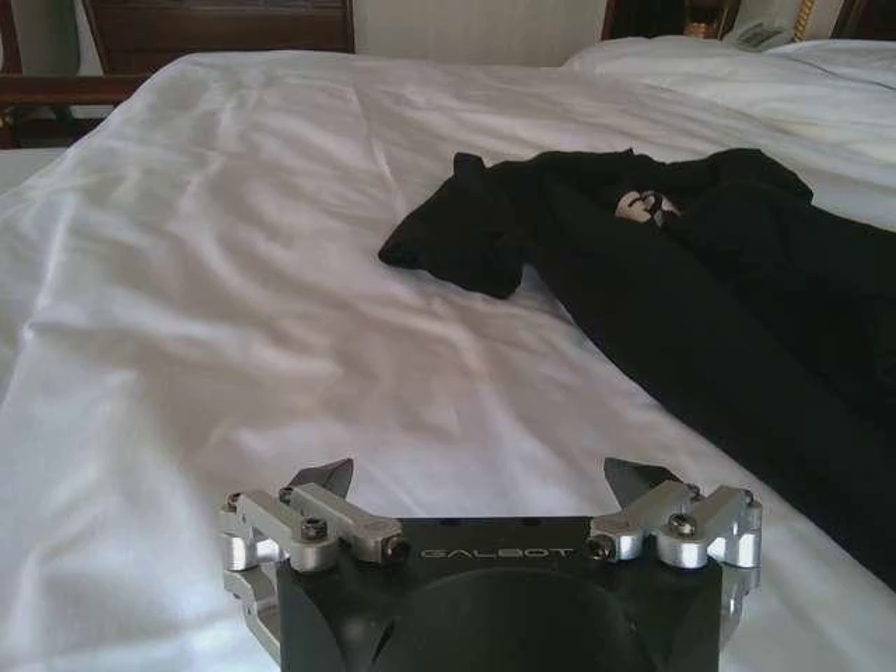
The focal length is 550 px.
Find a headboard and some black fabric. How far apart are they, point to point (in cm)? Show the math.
Headboard: at (142, 35), depth ≈ 245.5 cm
Black fabric: at (748, 314), depth ≈ 35.4 cm
Difference across the image ≈ 208.2 cm
Depth difference = 245.5 − 35.4 = 210.1 cm
Total distance = √(difference across the image² + depth difference²) = √(208.2² + 210.1²) = 295.8 cm
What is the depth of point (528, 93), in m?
1.06
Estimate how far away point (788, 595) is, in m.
0.22
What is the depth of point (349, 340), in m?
0.35
